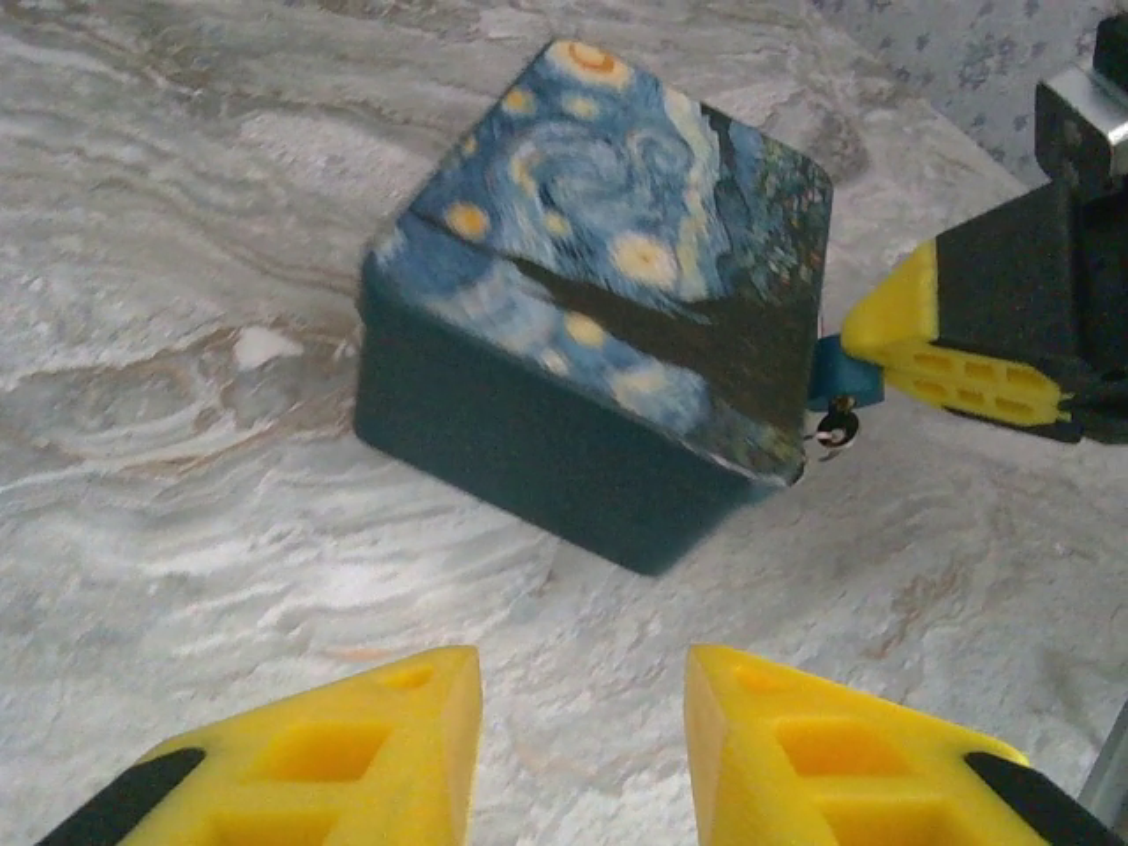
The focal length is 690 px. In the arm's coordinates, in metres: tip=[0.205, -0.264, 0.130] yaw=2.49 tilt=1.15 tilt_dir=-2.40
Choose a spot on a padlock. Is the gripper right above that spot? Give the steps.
Padlock: pixel (839, 372)
Going straight down, the gripper lands at: (411, 808)
Gap right in the image ≈ 0.099 m
Gap up in the image ≈ 0.111 m
Image right, in the arm's axes = (cos(yaw), sin(yaw)) = (cos(2.49), sin(2.49)) = (-0.795, 0.606)
Image up, in the arm's axes = (-sin(yaw), cos(yaw)) = (-0.606, -0.795)
Move = gap right · image right + gap up · image up = 0.099 · (-0.795, 0.606) + 0.111 · (-0.606, -0.795) = (-0.146, -0.028) m
Goal = tip + move = (0.205, -0.264) + (-0.146, -0.028) = (0.059, -0.292) m
Length of the move = √((-0.146)² + (-0.028)²) = 0.149 m
Lined up (within 0.02 m)? 0.149 ≥ 0.02, so no
